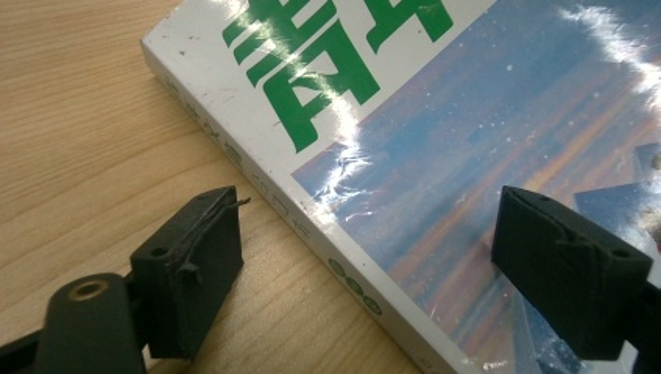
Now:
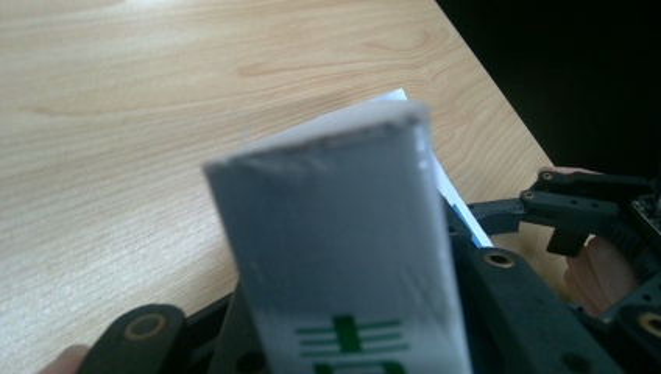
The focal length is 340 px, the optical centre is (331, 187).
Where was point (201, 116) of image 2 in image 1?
out of view
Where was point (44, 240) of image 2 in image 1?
[92, 56]
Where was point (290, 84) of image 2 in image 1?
out of view
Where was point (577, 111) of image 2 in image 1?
out of view
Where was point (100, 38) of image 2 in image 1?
out of view
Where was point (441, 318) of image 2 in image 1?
moved
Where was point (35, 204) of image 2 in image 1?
[83, 33]
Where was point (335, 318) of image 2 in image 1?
moved
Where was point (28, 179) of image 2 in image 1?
[78, 18]
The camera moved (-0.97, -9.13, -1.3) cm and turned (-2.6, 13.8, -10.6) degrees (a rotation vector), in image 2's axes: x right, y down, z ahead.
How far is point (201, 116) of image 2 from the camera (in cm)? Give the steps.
Match in image 1: out of view, so can't triangulate
Depth by eye ≈ 16.3 cm
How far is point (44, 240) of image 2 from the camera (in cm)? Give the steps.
Match in image 1: (92, 56)
Lens distortion: small
Without the rotation = (92, 56) rotated by (2.6, -13.8, 10.6) degrees = (-26, -57)
Disparity in y = -57 - 240 = -297 px
Pixels from centre = -57 - 187 = -244 px
Depth = (focal length · move down - pixels from centre · move ahead) / disparity = (340 · (-9.13) - (-244) · (-1.3)) / (-297) = (-3104.2 - 317.2) / (-297) = -3421.4 / (-297) = 11.5 cm
